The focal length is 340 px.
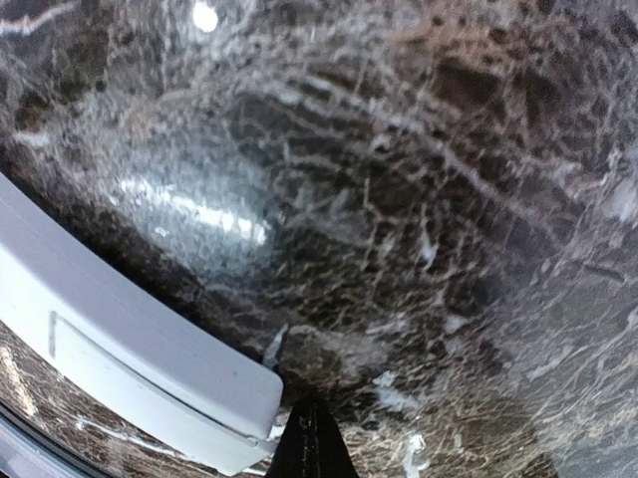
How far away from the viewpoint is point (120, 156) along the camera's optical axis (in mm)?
69

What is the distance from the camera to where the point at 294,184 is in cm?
6.6

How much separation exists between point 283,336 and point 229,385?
0.73 inches

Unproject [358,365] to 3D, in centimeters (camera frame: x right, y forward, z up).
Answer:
(1.3, 8.4, -3.3)

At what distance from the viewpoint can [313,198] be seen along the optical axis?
67 millimetres

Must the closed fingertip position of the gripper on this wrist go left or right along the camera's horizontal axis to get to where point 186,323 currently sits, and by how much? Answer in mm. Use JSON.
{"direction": "left", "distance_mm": 31}

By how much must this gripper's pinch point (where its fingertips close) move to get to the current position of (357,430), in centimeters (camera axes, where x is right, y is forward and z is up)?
(1.5, 0.3, -0.9)

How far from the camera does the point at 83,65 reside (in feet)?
0.198

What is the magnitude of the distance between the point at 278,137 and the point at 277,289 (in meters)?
0.034

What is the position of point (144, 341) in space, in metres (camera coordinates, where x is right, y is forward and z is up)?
(-0.037, 0.069, -0.023)

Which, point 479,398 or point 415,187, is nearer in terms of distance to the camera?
point 415,187

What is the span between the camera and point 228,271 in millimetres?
77

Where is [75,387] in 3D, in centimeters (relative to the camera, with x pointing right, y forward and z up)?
(-10.4, 11.7, -6.6)

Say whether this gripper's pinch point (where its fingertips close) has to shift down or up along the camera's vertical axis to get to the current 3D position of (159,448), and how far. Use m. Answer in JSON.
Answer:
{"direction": "down", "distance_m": 0.043}

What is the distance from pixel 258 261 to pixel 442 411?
7.1 centimetres

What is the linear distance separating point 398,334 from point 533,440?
82 millimetres

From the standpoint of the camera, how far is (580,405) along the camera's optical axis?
0.272 feet

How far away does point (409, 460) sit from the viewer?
102 mm

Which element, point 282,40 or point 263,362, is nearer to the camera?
point 282,40

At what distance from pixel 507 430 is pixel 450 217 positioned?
8.4 centimetres

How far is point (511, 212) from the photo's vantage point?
0.062m

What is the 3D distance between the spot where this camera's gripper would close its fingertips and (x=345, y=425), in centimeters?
1.3

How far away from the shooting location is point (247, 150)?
65 mm

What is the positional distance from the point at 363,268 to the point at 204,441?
0.195 ft

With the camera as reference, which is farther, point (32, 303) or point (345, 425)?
point (345, 425)
